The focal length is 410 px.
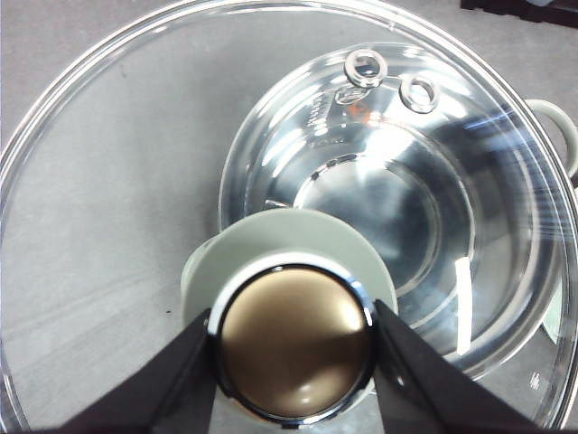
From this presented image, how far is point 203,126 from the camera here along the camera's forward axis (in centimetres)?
42.6

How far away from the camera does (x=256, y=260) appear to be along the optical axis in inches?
3.83

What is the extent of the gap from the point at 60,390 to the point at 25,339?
5.8cm

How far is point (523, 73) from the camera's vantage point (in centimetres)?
45.8

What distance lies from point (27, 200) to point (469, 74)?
1.346 feet

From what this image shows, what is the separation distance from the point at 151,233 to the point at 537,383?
40.7 cm

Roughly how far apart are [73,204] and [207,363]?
375mm

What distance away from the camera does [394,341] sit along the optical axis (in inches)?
3.42

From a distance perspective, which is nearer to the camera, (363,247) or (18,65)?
(363,247)

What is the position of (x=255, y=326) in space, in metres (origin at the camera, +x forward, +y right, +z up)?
(0.093, -0.010, -0.025)

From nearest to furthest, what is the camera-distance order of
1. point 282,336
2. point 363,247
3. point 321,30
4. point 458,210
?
point 282,336, point 363,247, point 458,210, point 321,30

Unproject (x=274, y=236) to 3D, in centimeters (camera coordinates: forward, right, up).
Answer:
(11.5, -0.8, -0.6)

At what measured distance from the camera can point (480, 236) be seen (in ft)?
1.211

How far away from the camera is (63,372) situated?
0.379m

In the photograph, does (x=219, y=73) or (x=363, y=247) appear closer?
(x=363, y=247)

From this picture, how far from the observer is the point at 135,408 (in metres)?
0.065

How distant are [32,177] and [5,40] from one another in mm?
156

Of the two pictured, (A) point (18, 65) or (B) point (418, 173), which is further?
(A) point (18, 65)

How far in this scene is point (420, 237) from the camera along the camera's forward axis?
39.6cm

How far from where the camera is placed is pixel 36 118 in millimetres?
156

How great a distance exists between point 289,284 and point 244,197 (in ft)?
0.654

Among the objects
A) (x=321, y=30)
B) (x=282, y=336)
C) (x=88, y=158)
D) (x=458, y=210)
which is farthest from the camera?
(x=321, y=30)

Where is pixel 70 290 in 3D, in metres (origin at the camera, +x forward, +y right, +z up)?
(0.391, -0.218, -0.070)
